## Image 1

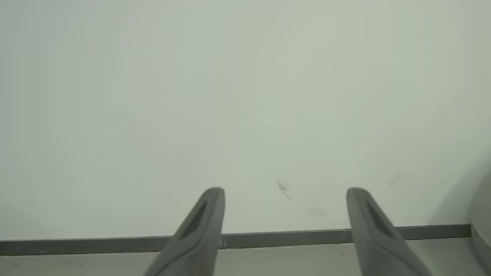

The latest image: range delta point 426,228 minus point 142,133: 0.099m
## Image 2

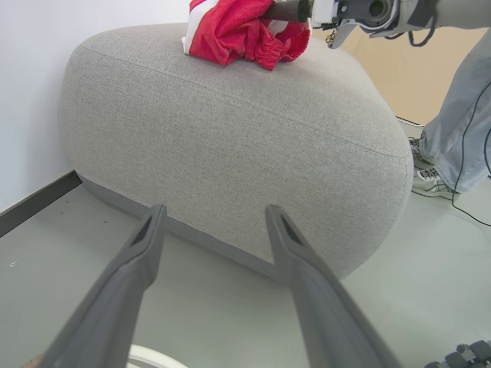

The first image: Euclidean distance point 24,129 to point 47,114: 0.062m
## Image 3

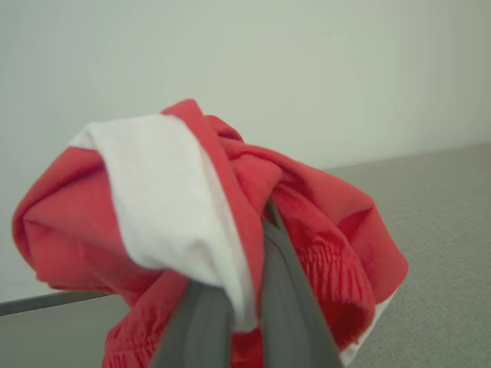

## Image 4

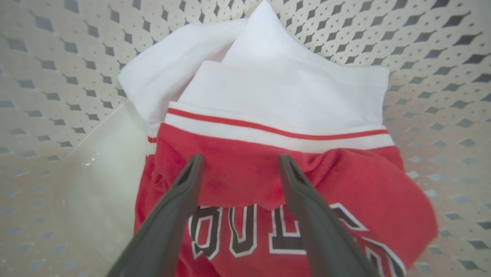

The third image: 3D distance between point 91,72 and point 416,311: 0.502m
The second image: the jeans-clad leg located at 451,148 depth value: 0.995m
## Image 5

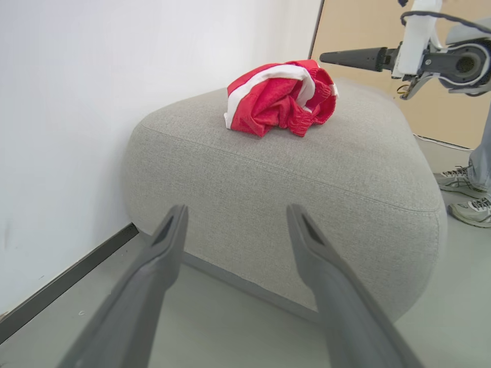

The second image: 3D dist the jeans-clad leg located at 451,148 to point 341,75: 0.830m
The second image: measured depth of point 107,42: 0.334m
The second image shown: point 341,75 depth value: 0.437m
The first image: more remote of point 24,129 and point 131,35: point 24,129
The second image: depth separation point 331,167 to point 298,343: 0.125m
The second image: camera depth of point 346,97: 0.351m
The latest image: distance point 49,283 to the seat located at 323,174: 0.534m
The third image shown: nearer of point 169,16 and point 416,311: point 416,311
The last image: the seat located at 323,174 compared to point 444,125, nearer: the seat located at 323,174
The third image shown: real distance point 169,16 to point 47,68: 0.197m
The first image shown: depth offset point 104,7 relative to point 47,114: -0.089m
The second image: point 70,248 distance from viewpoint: 0.430m
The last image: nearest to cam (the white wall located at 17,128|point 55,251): the white wall located at 17,128
